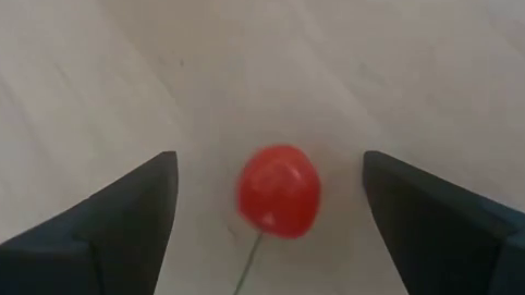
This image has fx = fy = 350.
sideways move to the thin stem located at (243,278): 0.5 inches left
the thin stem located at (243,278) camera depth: 4.5 inches
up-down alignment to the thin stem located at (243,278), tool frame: 1.3 inches down
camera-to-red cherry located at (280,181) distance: 3.9 inches
